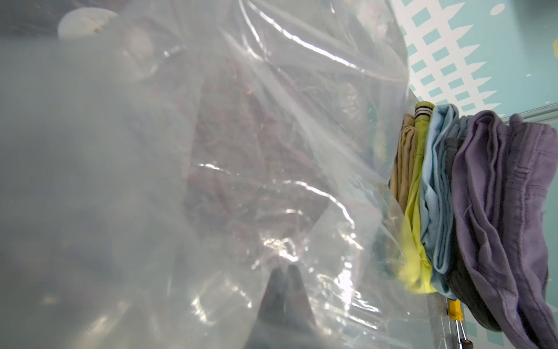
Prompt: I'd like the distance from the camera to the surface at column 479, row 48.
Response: I'd estimate 47.6 cm.

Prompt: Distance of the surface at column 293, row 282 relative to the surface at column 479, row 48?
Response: I get 70.1 cm.

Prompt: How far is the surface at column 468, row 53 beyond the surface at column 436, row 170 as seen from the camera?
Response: The surface at column 468, row 53 is farther by 20.9 cm.

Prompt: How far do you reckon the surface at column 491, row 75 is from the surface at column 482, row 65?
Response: Best guess: 4.9 cm.

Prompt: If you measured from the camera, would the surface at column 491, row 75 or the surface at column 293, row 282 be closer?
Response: The surface at column 293, row 282, it seems.

